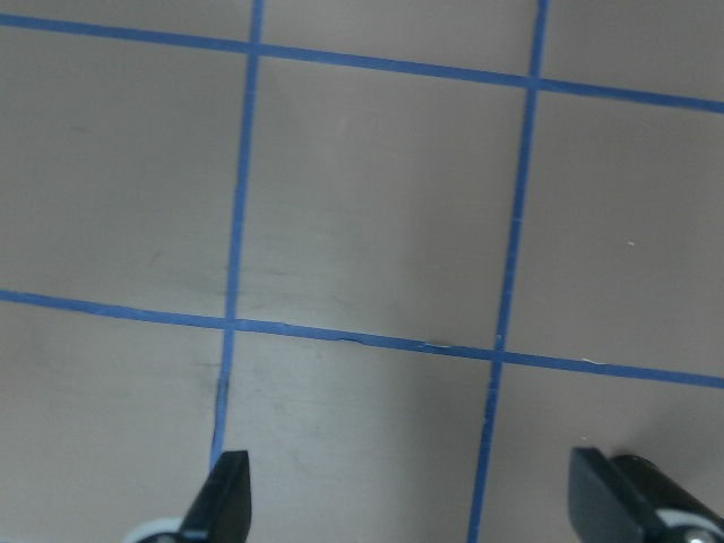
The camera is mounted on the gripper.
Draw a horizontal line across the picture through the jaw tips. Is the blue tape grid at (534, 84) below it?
no
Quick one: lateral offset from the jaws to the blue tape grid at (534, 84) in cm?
right 13.3 centimetres
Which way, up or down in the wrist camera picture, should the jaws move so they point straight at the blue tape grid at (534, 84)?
up
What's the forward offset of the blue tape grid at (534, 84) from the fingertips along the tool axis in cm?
about 30.9 centimetres
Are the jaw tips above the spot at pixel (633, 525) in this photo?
yes
